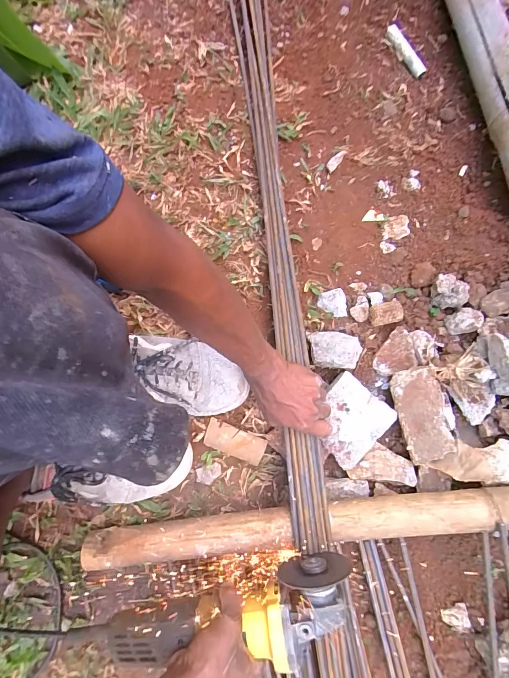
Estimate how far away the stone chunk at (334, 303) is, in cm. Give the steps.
Edge pixels: (316, 303), (346, 304)
True size ≈ 4.9 cm
Size in the image = √((346 - 316)² + (304 - 303)²) = 30 px
Focal length ≈ 340 px
Depth = focal length · true size / size in the image = 340 · 4.9 / 30 = 55.5 cm
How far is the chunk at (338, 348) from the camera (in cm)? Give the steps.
Edge pixels: (310, 350), (362, 350)
True size ≈ 7.9 cm
Size in the image = 362 - 310 = 52 px
Depth = focal length · true size / size in the image = 340 · 7.9 / 52 = 51.7 cm
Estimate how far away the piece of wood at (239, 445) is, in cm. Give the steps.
Edge pixels: (205, 430), (264, 454)
True size ≈ 9.5 cm
Size in the image = √((264 - 205)² + (454 - 430)²) = 64 px
Depth = focal length · true size / size in the image = 340 · 9.5 / 64 = 50.5 cm
